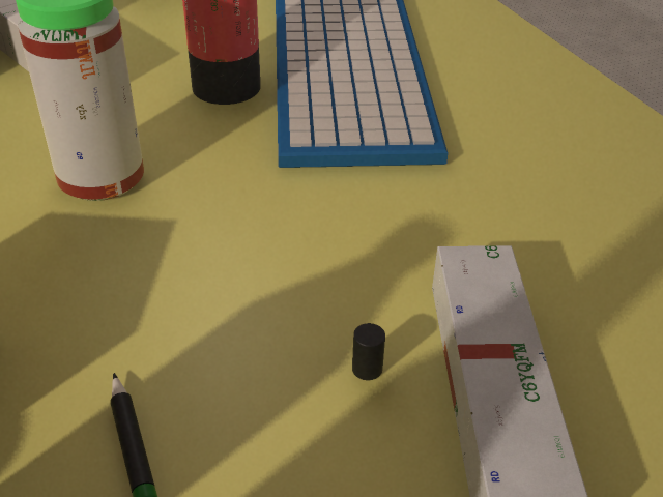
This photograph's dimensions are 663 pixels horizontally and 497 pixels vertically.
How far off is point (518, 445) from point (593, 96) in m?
0.42

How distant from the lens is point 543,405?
41.6 centimetres

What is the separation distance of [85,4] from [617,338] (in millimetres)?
385

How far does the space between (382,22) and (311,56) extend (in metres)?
0.10

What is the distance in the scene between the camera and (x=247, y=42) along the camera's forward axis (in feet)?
2.21

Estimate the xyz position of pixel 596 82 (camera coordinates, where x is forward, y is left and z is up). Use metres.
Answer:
(0.741, -0.239, 0.150)

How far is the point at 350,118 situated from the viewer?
65.5 centimetres

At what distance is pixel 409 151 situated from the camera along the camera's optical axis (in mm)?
628

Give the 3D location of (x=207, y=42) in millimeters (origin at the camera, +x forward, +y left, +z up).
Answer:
(664, 100, 166)

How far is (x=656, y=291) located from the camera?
0.53 metres

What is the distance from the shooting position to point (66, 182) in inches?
23.00

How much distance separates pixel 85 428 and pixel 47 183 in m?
0.23

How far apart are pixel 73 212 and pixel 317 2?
0.36 m

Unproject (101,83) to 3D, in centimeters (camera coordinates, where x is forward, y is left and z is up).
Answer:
(53.5, 15.0, 10.8)

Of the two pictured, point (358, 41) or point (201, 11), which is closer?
point (201, 11)

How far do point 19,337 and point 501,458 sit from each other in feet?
0.96

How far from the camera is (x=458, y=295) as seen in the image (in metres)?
0.47

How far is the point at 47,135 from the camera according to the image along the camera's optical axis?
1.860ft

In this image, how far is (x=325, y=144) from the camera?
2.064 ft
